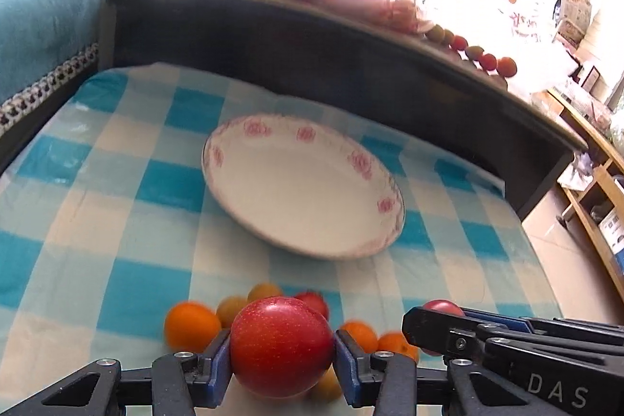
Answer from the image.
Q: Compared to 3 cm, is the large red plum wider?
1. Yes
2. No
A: 1. Yes
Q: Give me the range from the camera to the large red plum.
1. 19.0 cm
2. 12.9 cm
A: 2. 12.9 cm
